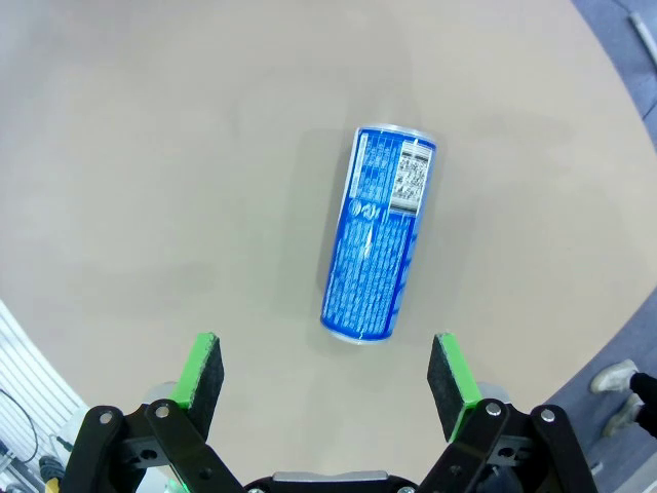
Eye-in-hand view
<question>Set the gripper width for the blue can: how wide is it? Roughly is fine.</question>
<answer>I'd estimate 5 cm.</answer>
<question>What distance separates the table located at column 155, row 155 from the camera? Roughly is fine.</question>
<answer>Approximately 26 cm.</answer>
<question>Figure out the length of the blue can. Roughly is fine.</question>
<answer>13 cm, roughly.</answer>
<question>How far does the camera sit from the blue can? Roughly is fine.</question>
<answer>It's roughly 22 cm from the lens.</answer>
